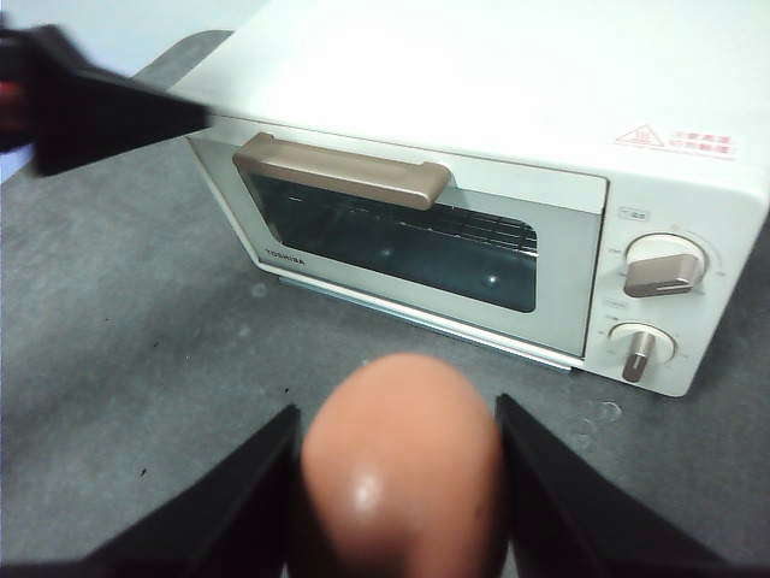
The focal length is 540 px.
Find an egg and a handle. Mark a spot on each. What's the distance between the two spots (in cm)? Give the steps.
Egg: pixel (402, 488), depth ≈ 8.6 cm
Handle: pixel (410, 186), depth ≈ 28.0 cm
Offset in the image plane ≈ 8.4 cm
Depth offset = 28.0 − 8.6 = 19.4 cm
Distance = √(offset in the image plane² + depth offset²) = √(8.4² + 19.4²) = 21.1 cm
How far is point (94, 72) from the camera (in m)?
0.249
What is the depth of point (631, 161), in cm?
24.2
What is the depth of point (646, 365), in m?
0.337
